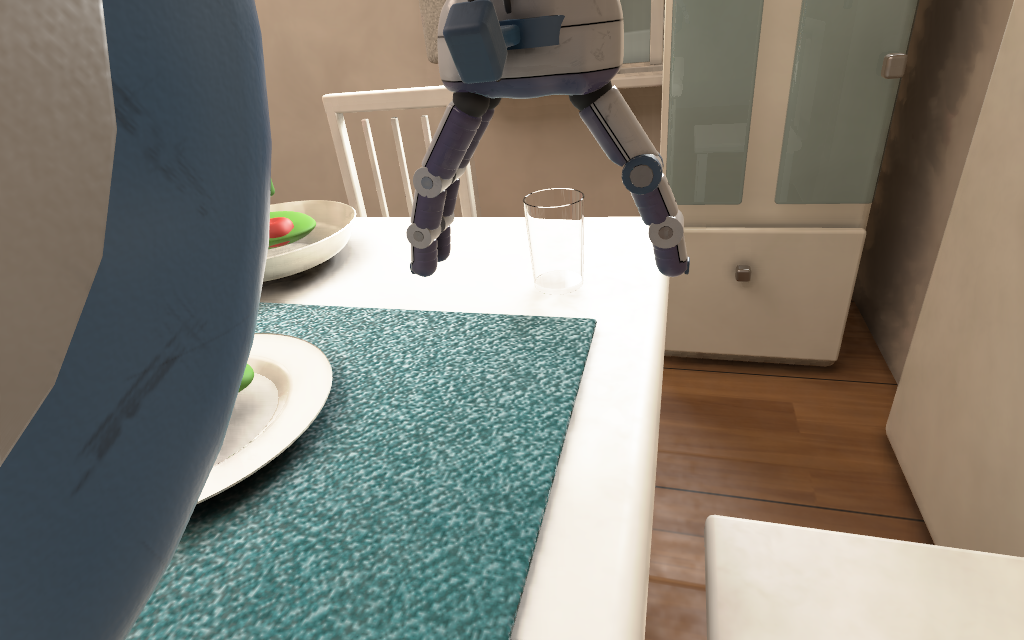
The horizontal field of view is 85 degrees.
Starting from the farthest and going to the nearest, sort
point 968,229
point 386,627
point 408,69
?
1. point 408,69
2. point 968,229
3. point 386,627

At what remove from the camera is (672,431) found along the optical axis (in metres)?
1.55

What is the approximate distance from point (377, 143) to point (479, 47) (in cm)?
261.9

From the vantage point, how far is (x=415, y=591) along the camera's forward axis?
1.083 ft

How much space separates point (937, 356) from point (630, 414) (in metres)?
1.08

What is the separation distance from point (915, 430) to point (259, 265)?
1.56 m

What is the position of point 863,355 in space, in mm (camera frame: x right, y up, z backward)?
(1119, -113, -1770)

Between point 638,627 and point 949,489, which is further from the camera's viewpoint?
point 949,489

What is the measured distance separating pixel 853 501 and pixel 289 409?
1.32 m

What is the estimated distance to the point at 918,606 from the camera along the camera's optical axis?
1.934 ft

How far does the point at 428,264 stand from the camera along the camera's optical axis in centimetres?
33.9

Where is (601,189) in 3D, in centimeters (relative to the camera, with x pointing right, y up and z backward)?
(39.6, 57.7, -245.9)

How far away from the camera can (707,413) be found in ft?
5.26

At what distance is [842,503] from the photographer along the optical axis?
1288mm

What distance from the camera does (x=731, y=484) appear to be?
4.489ft

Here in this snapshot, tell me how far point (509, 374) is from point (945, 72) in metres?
1.60

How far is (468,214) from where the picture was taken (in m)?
1.58

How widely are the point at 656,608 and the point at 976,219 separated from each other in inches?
38.22

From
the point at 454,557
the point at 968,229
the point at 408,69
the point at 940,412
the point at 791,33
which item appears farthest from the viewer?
the point at 408,69

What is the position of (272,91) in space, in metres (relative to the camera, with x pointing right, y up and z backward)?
(-1.143, 1.090, -2.654)

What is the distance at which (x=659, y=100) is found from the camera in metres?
2.22

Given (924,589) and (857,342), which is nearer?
(924,589)

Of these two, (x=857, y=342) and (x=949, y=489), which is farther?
(x=857, y=342)
